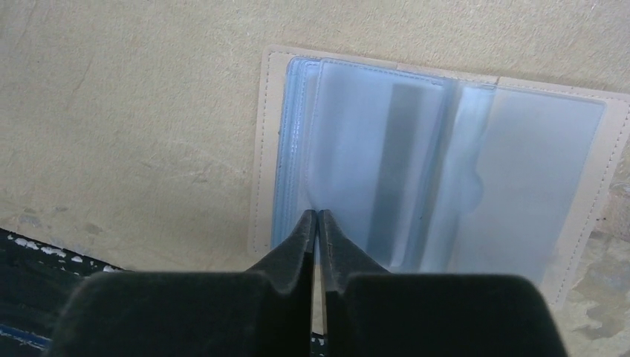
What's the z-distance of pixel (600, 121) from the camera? Its depth is about 14.4 cm.
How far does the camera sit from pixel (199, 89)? The camera is 15.2 cm from pixel (199, 89).
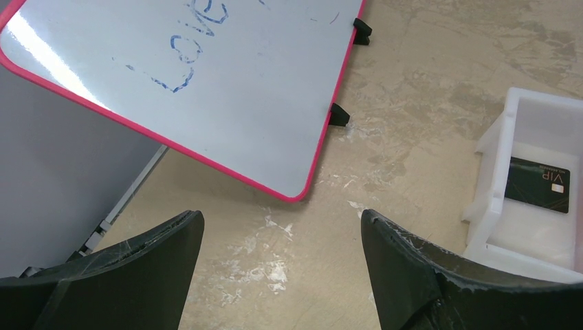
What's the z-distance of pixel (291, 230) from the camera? Its depth is about 35.3 cm.
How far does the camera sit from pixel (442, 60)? The camera is 42.1 cm from pixel (442, 60).
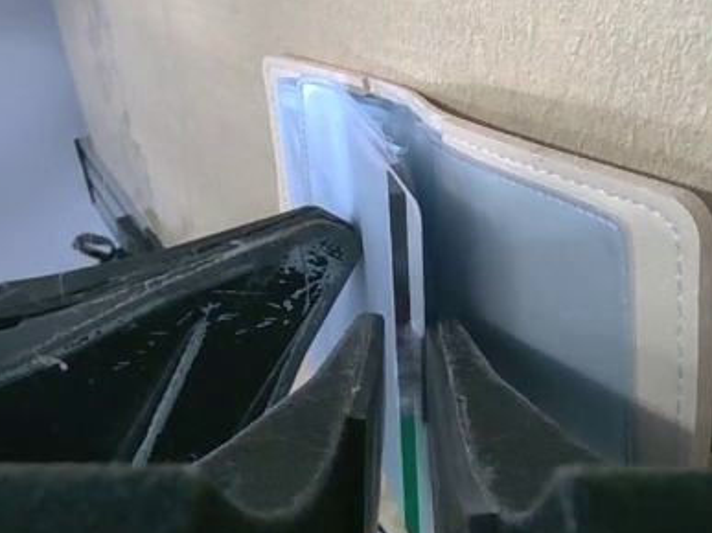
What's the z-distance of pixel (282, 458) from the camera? Its depth is about 8.1 cm.
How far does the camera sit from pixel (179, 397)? The camera is 17.3 cm from pixel (179, 397).
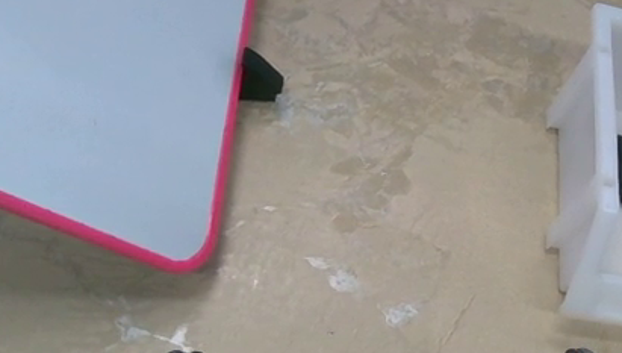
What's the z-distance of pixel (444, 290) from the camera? Its depth is about 36.4 cm.
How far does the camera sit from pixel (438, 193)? The camera is 39.5 cm from pixel (438, 193).
